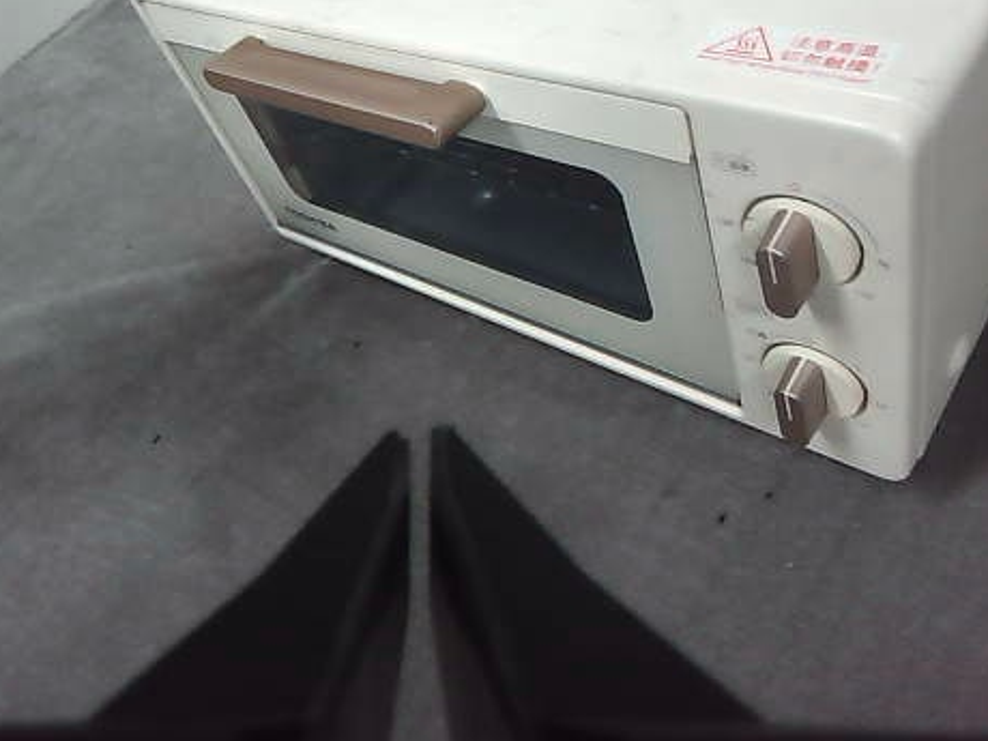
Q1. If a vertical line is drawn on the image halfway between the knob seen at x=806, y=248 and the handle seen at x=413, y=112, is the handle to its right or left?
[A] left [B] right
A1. A

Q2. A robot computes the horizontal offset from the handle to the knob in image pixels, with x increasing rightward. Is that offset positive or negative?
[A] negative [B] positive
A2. B

